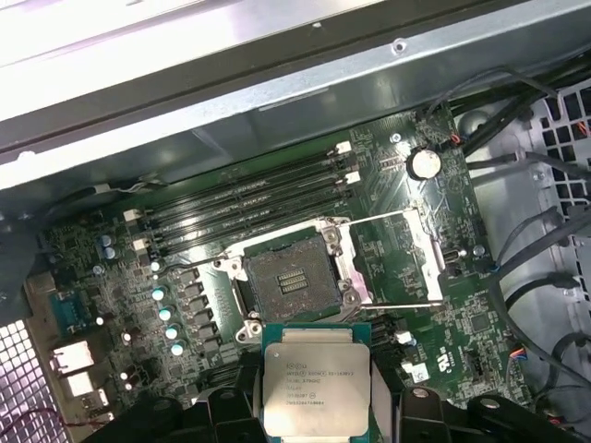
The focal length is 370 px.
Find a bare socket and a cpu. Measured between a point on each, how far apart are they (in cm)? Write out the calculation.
Bare socket: at (291, 280), depth ≈ 26.0 cm
Cpu: at (317, 378), depth ≈ 14.2 cm
Difference in the image plane ≈ 2.4 cm
Depth difference = 26.0 - 14.2 = 11.8 cm
Straight-line distance = √(difference in the image plane² + depth difference²) = √(2.4² + 11.8²) = 12.0 cm
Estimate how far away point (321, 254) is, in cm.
25.9
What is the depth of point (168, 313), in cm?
25.5
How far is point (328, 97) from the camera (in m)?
0.167
